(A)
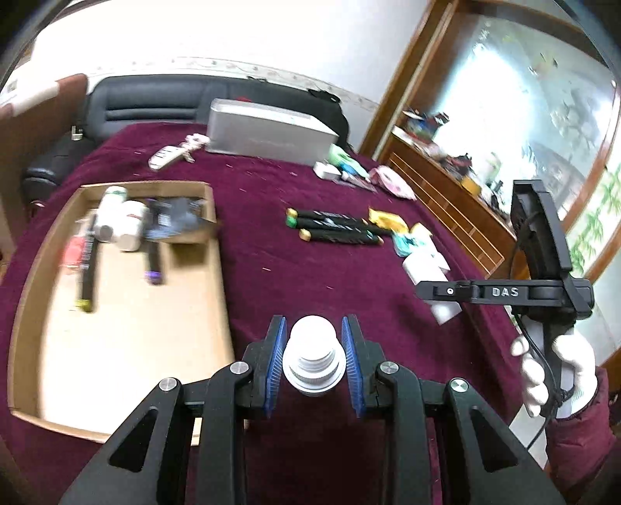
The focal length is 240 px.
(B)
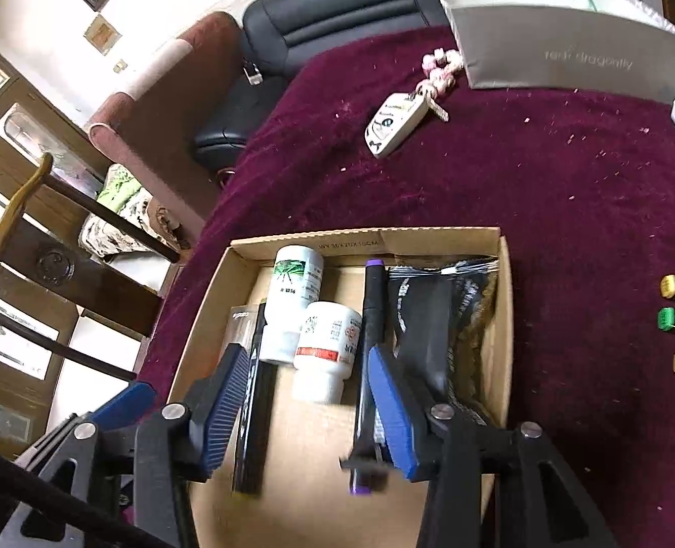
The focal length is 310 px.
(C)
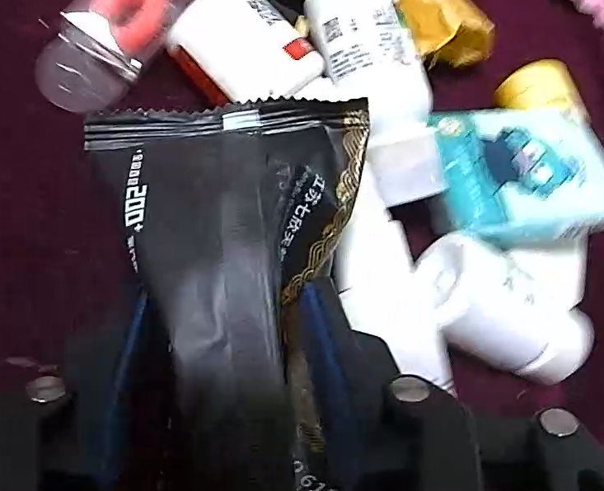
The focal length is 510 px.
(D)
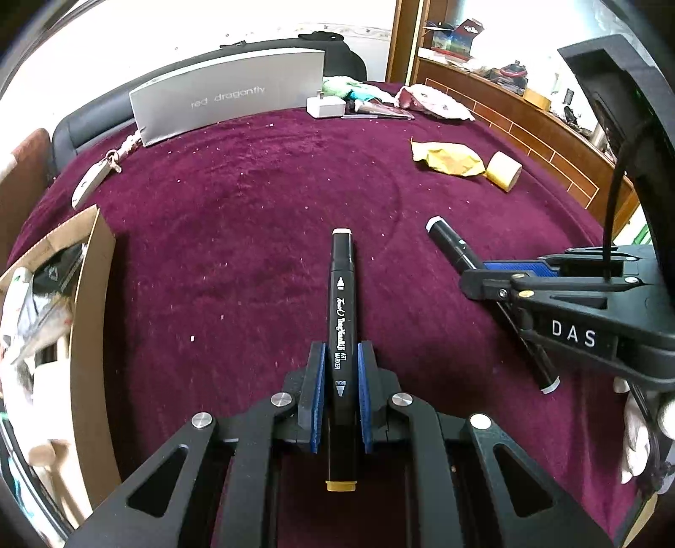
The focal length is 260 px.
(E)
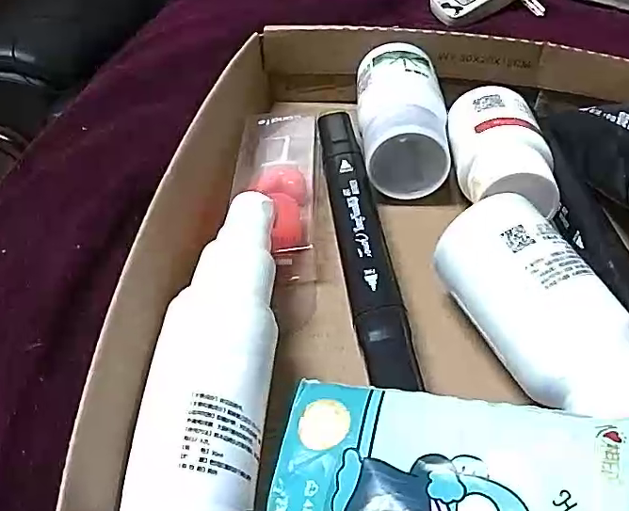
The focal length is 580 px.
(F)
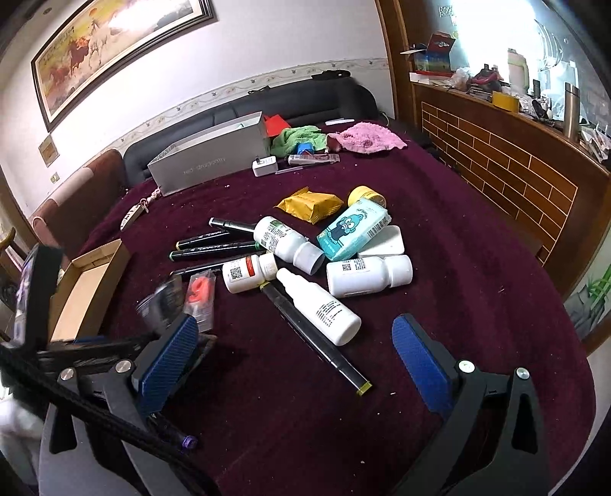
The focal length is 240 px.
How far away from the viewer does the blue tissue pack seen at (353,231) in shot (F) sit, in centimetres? 22.9
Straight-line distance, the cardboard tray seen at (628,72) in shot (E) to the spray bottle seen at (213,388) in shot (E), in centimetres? 22.8
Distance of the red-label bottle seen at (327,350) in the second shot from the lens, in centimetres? 16.5
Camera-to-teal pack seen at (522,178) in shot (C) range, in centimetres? 17.2
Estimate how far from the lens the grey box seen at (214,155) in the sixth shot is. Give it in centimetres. 46.4
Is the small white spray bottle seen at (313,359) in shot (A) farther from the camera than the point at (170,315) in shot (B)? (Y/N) N.
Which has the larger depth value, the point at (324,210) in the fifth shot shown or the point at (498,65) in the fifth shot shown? point at (498,65) in the fifth shot shown
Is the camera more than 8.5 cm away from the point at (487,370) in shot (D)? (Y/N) Y.
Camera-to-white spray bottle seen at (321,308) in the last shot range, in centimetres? 18.9
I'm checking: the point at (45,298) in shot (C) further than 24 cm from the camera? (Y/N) N.
